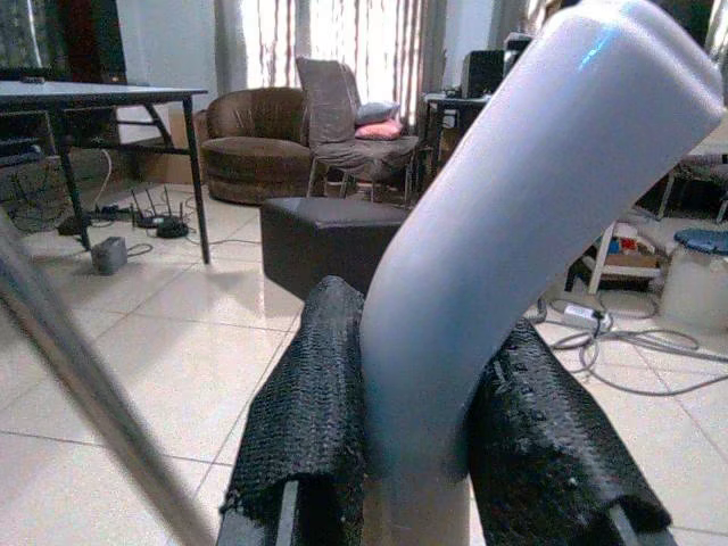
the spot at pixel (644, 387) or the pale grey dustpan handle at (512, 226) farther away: the spot at pixel (644, 387)
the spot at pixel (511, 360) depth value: 6.9 centimeters
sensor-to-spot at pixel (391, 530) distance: 7.7 centimeters
